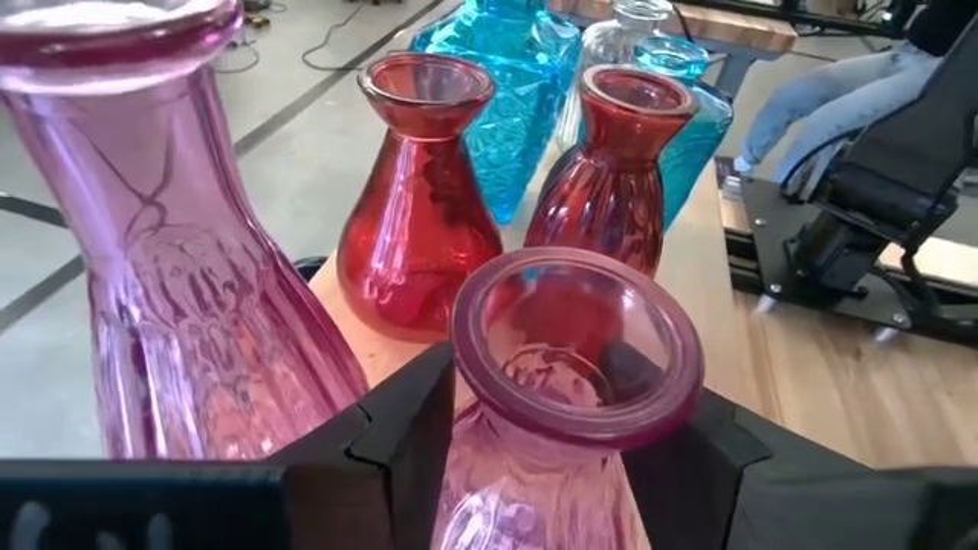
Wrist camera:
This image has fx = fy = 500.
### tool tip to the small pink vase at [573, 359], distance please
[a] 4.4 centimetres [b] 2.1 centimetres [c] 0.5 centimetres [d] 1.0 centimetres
[b] 2.1 centimetres

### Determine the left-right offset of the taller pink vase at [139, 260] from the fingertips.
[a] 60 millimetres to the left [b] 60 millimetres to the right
[a] 60 millimetres to the left

